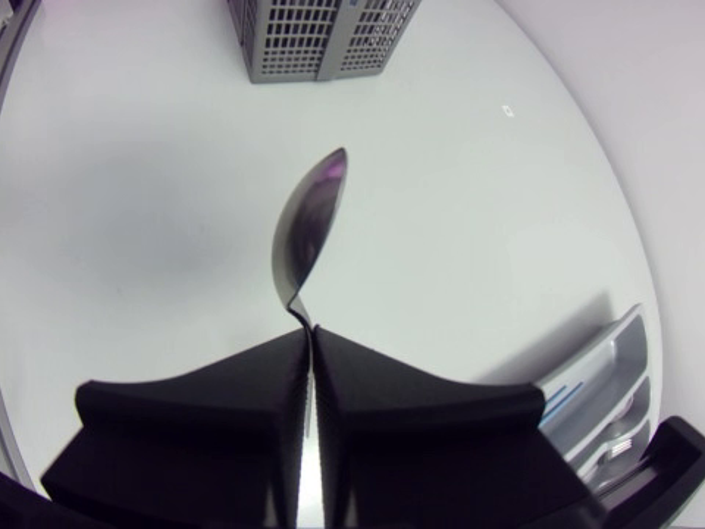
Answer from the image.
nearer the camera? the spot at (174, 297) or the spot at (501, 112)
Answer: the spot at (174, 297)
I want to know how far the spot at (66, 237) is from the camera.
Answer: 190mm
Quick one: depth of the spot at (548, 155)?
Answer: 387mm
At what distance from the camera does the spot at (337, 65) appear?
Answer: 268mm
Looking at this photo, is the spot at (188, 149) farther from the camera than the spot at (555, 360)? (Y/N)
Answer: N
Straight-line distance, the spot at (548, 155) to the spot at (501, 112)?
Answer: 90mm
